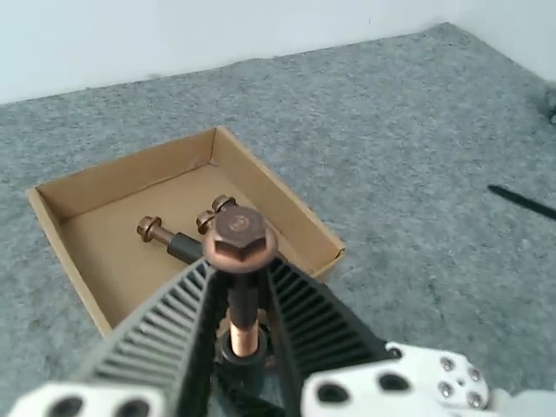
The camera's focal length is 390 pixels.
viewer distance to the bolt located at (236, 237): 104 mm
the bolt located at (236, 237) / pixel (52, 339) distance: 212 mm
nearer of pixel (311, 132) and pixel (148, 380): Pixel (148, 380)
3D distance between pixel (494, 262) and pixel (72, 210): 362 mm
pixel (52, 339) depth: 251 mm
